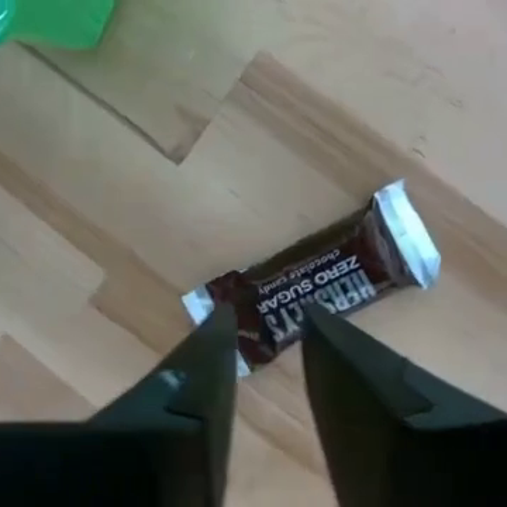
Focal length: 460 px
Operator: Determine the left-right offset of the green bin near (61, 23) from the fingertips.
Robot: Left by 0.055m
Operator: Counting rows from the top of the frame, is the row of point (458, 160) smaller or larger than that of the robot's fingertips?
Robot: Smaller
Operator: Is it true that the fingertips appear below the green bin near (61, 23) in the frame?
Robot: Yes
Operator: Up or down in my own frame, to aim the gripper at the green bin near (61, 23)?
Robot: Up
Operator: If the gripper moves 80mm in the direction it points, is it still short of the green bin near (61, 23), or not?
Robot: No
